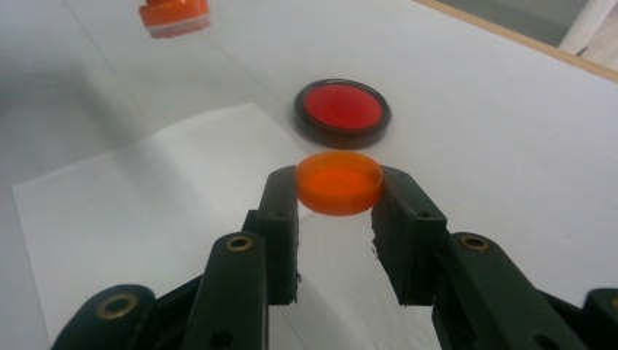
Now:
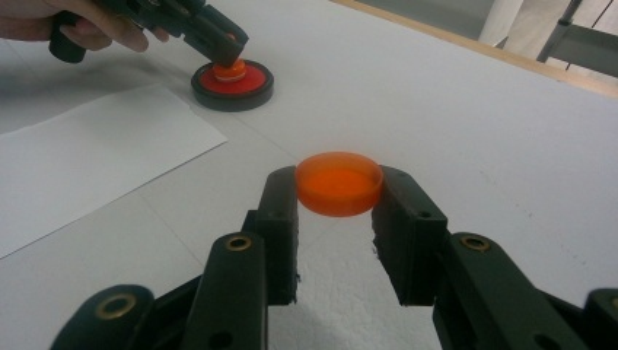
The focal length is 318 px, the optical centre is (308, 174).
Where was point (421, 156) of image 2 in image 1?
[595, 242]
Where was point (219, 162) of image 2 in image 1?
[338, 226]
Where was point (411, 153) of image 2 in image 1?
[580, 236]
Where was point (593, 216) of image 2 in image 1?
out of view
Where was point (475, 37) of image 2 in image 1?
[555, 44]
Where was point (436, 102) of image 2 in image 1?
[592, 158]
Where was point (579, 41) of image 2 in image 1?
out of view
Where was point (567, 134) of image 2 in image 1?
out of view
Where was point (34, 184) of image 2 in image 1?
[122, 236]
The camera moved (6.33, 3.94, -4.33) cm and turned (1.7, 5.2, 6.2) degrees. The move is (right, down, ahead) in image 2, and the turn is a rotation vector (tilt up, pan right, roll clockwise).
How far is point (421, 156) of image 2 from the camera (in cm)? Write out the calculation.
In image 1: (595, 242)
Lens distortion: small
With the camera's turn undone = (595, 242) rotated by (-1.7, -5.2, -6.2) degrees = (553, 219)
Disparity in x = 553 − 421 = 132 px
Pixels from centre = 553 − 308 = 245 px
Depth = (focal length × move right − pixels from centre × move ahead) / disparity = (318 × 6.33 − 245 × (-4.33)) / 132 = (2012.94 − (-1060.85)) / 132 = 3073.79 / 132 = 23.3 cm
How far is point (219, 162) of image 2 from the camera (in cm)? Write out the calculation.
In image 1: (338, 226)
Lens distortion: small
With the camera's turn undone = (338, 226) rotated by (-1.7, -5.2, -6.2) degrees = (315, 233)
Disparity in x = 315 − 219 = 96 px
Pixels from centre = 315 − 308 = 7 px
Depth = (focal length × move right − pixels from centre × move ahead) / disparity = (318 × 6.33 − 7 × (-4.33)) / 96 = (2012.94 − (-30.31)) / 96 = 2043.25 / 96 = 21.3 cm
